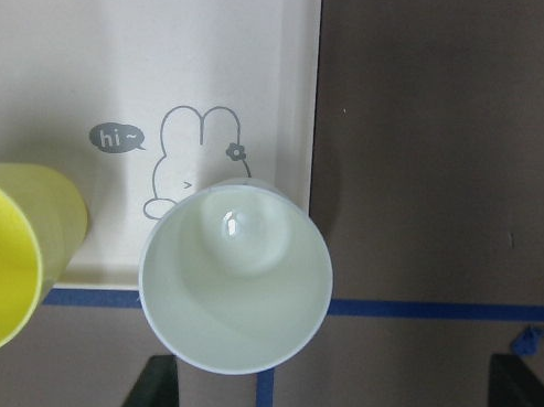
In the image, the sideways direction away from the pale green cup at (235, 284) for the gripper is right.
In the image, the sideways direction toward the cream tray at (219, 45) for the gripper is left.
In this shot, the vertical image direction of the cream tray at (219, 45) with respect to the pale green cup at (235, 284) is up.
